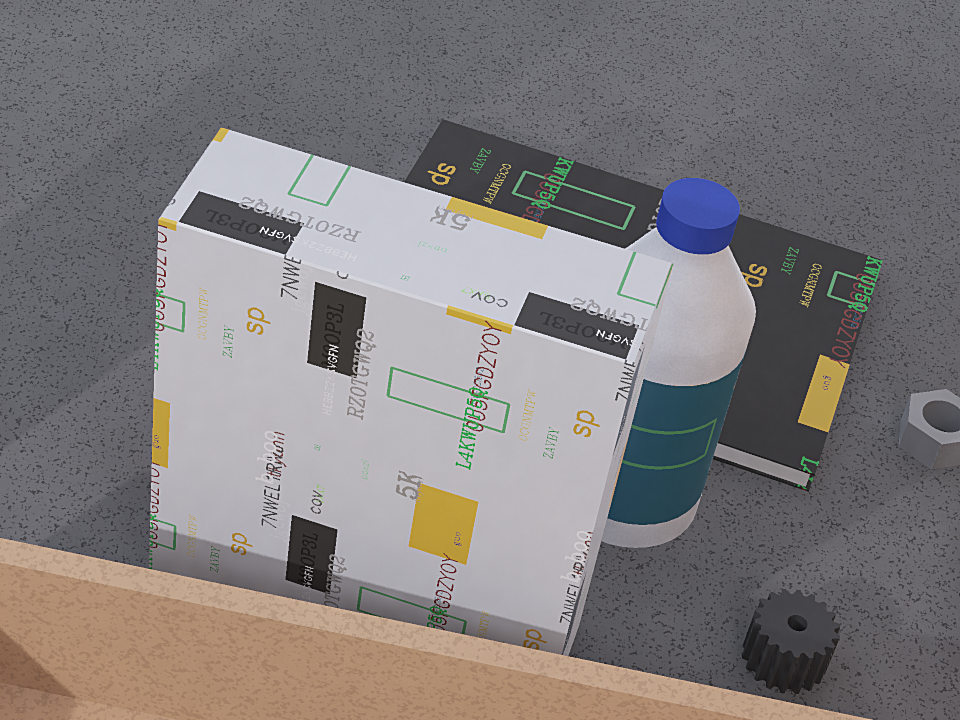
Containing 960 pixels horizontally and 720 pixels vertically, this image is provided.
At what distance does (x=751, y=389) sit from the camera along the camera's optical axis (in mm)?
941

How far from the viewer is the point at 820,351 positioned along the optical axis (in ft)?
3.168

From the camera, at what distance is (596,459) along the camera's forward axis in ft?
2.296

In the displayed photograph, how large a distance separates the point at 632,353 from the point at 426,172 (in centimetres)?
37.2

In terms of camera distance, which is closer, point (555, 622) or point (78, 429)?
point (555, 622)

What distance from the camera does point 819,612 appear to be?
2.740 ft

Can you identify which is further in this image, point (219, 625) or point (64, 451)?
point (64, 451)

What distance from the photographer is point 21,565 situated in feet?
2.412

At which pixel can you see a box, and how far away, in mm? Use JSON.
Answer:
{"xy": [389, 395], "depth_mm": 710}

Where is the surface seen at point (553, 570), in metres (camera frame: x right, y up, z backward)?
(0.026, -0.076, -0.743)

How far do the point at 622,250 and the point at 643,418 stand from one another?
0.134m

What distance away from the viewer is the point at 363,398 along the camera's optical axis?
0.714m

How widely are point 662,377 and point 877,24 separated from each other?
459 mm

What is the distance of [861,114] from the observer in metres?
1.124

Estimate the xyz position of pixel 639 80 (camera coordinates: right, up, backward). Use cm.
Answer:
(8.7, 15.2, -112.0)

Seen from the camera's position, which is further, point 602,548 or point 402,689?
point 602,548

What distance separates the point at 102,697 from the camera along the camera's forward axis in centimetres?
78.1

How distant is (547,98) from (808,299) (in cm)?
19.6
